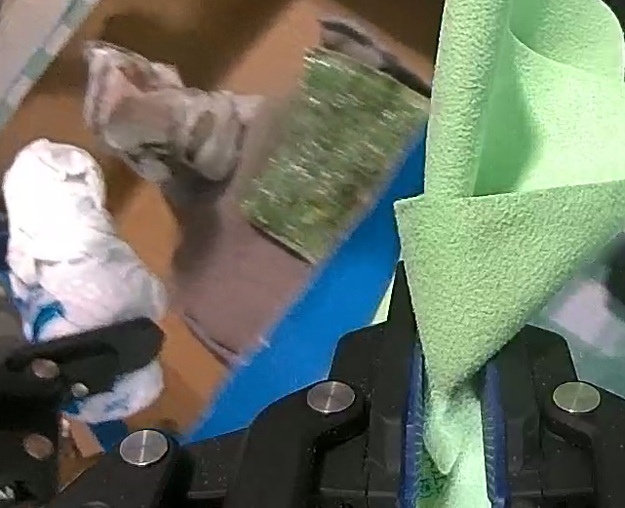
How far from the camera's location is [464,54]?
3.65 inches

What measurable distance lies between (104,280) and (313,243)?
15.1cm

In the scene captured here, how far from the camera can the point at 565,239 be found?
0.084m

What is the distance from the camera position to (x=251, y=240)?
34.6 cm

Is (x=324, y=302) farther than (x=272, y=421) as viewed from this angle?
Yes

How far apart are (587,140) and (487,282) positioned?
3.9 centimetres

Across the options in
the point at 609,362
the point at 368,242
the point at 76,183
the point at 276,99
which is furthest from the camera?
the point at 276,99

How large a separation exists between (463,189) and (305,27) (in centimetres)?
33.9

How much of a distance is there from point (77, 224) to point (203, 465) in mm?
130

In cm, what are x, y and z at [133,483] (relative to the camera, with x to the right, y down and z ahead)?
(-2.4, 3.0, 7.2)

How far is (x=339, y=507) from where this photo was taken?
0.075m

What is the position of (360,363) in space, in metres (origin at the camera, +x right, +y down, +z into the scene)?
(0.007, 0.018, 0.096)

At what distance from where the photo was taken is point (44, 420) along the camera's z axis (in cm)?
14.4

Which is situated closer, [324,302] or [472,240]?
[472,240]

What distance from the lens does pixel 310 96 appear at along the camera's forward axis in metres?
0.310

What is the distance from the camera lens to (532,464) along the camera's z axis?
0.073m

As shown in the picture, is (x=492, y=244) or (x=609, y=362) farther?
(x=609, y=362)

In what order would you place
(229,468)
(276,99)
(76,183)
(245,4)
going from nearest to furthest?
1. (229,468)
2. (76,183)
3. (276,99)
4. (245,4)

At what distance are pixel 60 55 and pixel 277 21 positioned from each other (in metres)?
0.161

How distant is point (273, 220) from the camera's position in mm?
333

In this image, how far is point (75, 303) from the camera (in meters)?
0.181

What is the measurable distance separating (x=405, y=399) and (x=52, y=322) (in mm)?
135

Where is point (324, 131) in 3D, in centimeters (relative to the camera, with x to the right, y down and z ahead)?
(0.6, -6.3, 30.9)
